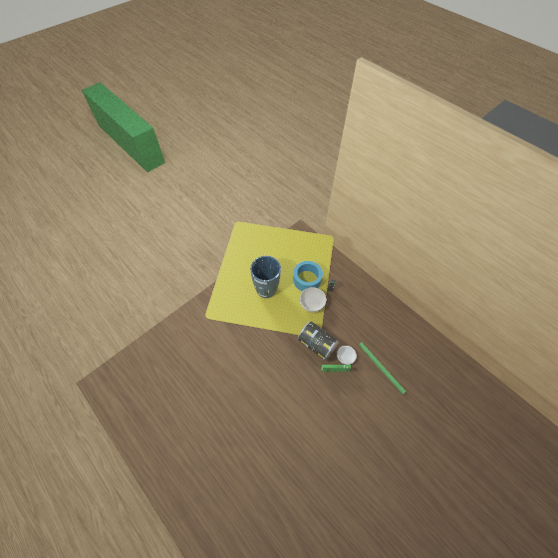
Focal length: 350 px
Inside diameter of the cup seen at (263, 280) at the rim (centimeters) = 8.8
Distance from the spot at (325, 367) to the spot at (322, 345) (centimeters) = 6.6
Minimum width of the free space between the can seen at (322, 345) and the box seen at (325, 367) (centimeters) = 1.7
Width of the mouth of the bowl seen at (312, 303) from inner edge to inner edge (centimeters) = 8.6
